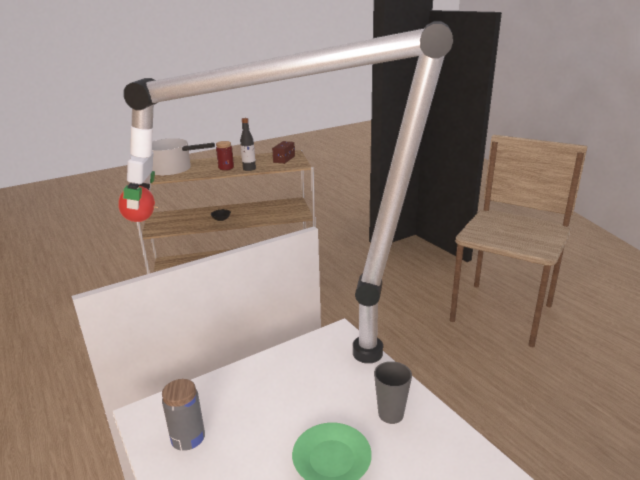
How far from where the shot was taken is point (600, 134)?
11.025ft

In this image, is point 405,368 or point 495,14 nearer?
point 405,368

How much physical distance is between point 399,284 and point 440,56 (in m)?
2.076

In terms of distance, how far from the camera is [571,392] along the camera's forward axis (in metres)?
2.082

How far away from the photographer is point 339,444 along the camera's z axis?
99.8 cm

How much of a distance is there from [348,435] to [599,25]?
3347mm

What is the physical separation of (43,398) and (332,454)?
65.88 inches

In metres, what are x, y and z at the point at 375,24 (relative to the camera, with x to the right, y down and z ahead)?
(0.299, -1.162, 2.739)

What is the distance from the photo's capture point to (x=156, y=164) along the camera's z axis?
2.263 metres

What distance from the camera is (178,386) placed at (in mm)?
974

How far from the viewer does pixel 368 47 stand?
91.3cm

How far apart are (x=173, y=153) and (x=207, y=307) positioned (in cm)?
115.6

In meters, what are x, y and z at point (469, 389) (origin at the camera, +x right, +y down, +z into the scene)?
(0.622, 0.622, 2.113)

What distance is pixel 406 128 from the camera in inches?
37.91

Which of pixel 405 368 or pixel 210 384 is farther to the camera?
pixel 210 384

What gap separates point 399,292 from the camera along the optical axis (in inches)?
109.89

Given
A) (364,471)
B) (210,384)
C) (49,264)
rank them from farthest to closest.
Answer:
(49,264), (210,384), (364,471)
